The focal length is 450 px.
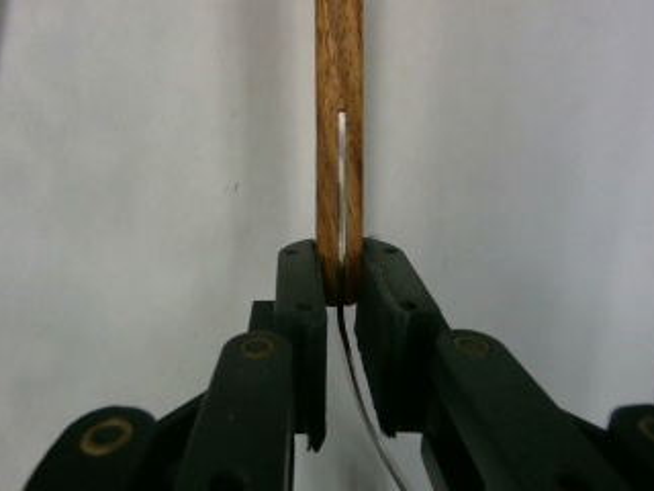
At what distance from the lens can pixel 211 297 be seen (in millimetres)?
129

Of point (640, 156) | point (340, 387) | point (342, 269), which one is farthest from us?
point (640, 156)

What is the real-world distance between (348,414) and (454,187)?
0.244ft

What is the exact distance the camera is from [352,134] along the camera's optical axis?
81mm

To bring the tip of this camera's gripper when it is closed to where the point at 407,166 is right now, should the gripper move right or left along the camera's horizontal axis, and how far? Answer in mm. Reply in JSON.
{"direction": "right", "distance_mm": 21}

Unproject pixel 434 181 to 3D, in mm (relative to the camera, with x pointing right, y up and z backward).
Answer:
(32, 19, -135)

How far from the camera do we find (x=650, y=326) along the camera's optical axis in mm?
142

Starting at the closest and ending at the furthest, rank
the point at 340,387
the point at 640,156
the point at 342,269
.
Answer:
the point at 342,269, the point at 340,387, the point at 640,156

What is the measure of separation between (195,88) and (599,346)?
0.14 meters

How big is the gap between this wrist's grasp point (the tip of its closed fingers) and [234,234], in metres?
0.04

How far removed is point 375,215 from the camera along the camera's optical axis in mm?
133

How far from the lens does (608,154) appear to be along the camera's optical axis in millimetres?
140

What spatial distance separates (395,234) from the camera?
134 mm

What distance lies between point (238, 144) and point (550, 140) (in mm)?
95

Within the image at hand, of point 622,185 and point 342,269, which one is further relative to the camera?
point 622,185

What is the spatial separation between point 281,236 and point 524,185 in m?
0.07

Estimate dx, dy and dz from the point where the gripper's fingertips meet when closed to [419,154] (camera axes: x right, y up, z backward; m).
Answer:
(0.025, 0.035, -0.021)

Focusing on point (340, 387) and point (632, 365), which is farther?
point (632, 365)

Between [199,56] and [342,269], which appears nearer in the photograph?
[342,269]

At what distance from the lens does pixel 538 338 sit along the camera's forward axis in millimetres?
138

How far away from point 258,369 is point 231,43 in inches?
4.05

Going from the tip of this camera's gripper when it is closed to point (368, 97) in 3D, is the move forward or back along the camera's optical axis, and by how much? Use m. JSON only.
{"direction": "forward", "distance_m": 0.019}

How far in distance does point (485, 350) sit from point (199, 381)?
0.290 feet

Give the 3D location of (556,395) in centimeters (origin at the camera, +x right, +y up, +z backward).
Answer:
(7.0, -4.6, -13.9)

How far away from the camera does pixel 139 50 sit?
12.7 cm

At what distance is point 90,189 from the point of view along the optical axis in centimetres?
12.6

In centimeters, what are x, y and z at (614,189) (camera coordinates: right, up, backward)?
(8.8, 1.7, -14.0)
